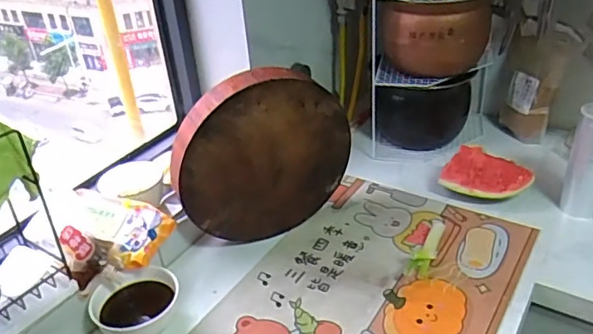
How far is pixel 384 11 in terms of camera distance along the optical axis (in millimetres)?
1043

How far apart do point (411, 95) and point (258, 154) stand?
39.7 centimetres

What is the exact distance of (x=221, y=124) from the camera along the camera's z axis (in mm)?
844

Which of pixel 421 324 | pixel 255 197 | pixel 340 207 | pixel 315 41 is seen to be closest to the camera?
pixel 421 324

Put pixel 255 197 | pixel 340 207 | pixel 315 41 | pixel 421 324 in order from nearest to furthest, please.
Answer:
pixel 421 324, pixel 255 197, pixel 340 207, pixel 315 41

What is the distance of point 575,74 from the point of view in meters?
1.173

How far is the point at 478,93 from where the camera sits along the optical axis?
51.45 inches

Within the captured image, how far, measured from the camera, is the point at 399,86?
1.109 meters

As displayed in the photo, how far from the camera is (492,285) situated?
34.17 inches

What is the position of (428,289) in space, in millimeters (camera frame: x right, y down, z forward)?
(212, 196, 867)

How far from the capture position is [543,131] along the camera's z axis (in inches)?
47.39

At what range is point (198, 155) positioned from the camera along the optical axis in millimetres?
853

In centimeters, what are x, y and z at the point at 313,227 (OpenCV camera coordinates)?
(3.2, 11.2, 101.2)

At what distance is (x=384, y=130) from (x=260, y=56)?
331mm

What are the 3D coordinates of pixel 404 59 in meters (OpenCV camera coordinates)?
(0.218, -0.218, 1.099)

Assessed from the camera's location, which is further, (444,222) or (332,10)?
(332,10)

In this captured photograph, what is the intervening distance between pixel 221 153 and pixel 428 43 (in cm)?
46.8

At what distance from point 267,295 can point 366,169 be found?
41.0cm

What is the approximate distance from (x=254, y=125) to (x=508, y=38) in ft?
2.040

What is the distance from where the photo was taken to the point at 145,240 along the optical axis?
0.840m

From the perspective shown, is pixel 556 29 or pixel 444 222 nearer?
pixel 444 222

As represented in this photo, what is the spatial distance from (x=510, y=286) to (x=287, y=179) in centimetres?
40.4

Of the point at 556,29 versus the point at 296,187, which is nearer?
the point at 296,187
